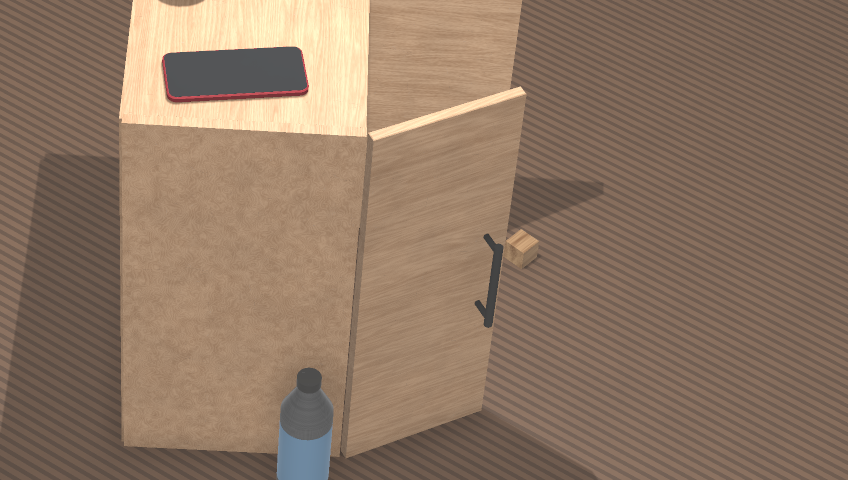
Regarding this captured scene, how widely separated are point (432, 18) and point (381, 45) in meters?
0.080

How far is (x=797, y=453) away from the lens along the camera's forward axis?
3407 mm

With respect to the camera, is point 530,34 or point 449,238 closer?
point 449,238

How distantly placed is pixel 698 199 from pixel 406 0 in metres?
0.615

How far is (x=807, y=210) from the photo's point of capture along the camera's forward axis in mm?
3718

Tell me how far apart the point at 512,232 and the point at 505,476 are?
1.415 feet

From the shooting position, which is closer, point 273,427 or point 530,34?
point 273,427

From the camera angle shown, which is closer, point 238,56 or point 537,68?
point 238,56

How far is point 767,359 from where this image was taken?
3.516 meters

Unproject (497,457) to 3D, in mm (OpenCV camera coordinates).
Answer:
(93, 277, 3364)

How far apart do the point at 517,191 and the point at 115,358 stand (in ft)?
2.085

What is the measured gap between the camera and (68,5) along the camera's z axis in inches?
153.40

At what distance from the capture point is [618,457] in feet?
11.086

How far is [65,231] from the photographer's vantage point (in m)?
3.579

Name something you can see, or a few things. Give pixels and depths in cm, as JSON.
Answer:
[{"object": "phone", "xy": [235, 74], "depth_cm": 298.3}, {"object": "bottle", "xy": [305, 430], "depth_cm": 319.3}]

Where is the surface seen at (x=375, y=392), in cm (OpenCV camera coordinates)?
(-6.0, 18.9, 327.2)

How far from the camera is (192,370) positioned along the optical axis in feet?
10.581

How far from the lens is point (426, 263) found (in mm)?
3140
